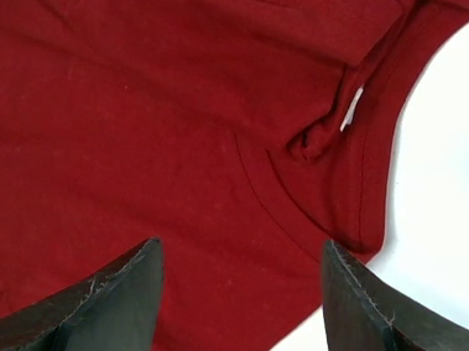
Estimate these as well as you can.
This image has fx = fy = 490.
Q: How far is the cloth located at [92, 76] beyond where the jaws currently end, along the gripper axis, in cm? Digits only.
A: 18.9
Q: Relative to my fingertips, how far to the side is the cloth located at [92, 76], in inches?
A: left 4.3
